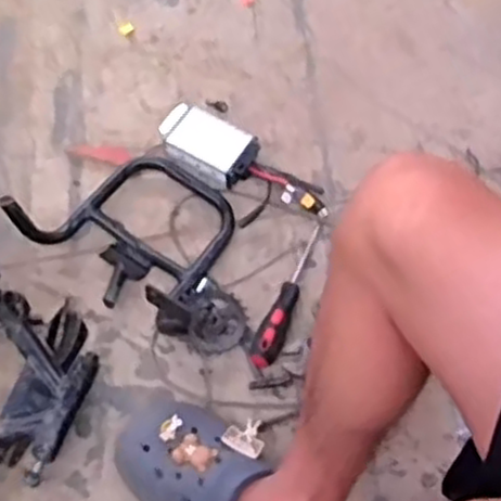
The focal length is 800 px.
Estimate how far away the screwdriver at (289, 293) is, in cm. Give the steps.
Edge pixels: (322, 228), (253, 367)
True size across the view ≈ 18.5 cm
Size in the image = sqrt((322 - 253)^2 + (367 - 228)^2) = 155 px
Depth = focal length * true size / size in the image = 800 * 18.5 / 155 = 95.5 cm
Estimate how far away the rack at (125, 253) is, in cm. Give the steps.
Edge pixels: (0, 200), (244, 335)
True size across the view ≈ 33.6 cm
Size in the image = sqrt((244 - 0)^2 + (335 - 200)^2) = 279 px
Depth = focal length * true size / size in the image = 800 * 33.6 / 279 = 96.3 cm
